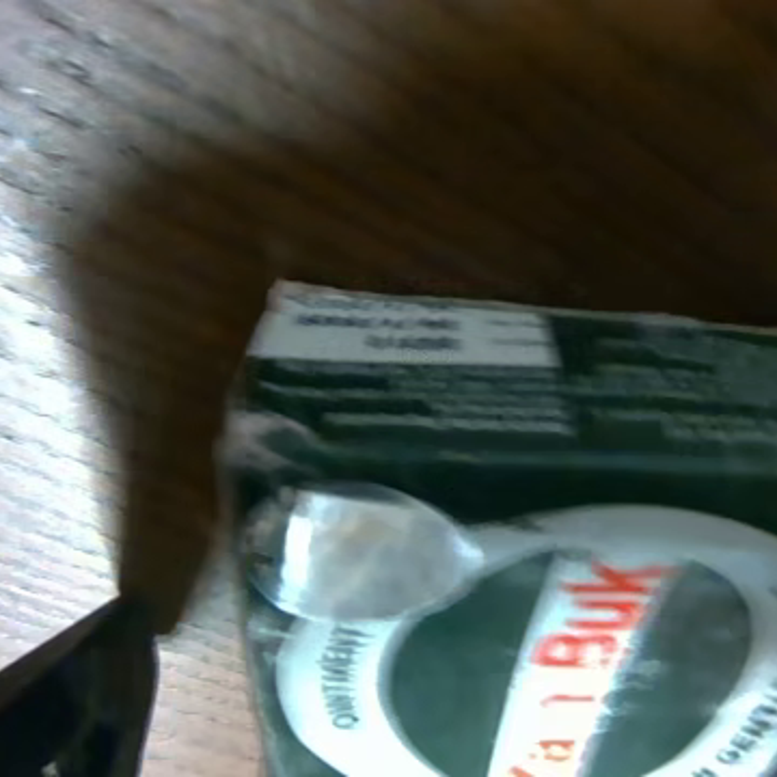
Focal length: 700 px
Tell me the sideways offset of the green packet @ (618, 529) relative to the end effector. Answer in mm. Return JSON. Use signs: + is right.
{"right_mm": 13}
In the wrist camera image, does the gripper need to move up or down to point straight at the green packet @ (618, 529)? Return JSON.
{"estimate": "up"}
